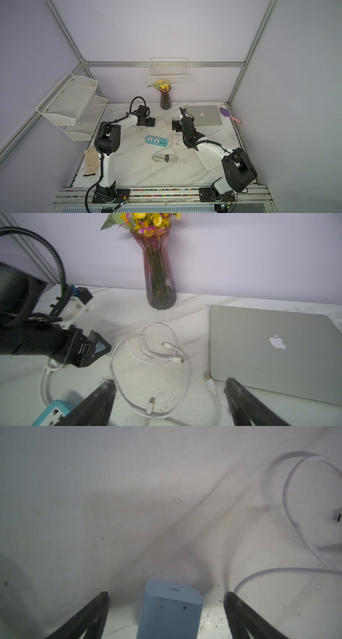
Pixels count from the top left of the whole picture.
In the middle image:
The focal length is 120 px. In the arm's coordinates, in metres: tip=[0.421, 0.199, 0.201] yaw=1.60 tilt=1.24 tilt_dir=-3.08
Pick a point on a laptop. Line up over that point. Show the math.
Laptop: at (268, 349)
Where the gripper would land: (178, 420)
Error right in the picture ≈ 0.222 m
Error up in the picture ≈ 0.121 m
Picture right, in the arm's axes = (cos(yaw), sin(yaw)) = (cos(1.60), sin(1.60)) = (-0.029, 1.000)
Picture up, in the arm's axes = (-sin(yaw), cos(yaw)) = (-1.000, -0.029)
Move = error right × picture right + error up × picture up = 0.222 × (-0.029, 1.000) + 0.121 × (-1.000, -0.029) = (-0.127, 0.218) m
Goal = tip + move = (0.421, 0.199) + (-0.127, 0.218) = (0.294, 0.417) m
Length of the move = √((-0.127)² + 0.218²) = 0.252 m
Lined up before the move (within 0.02 m)? 0.252 ≥ 0.02, so no
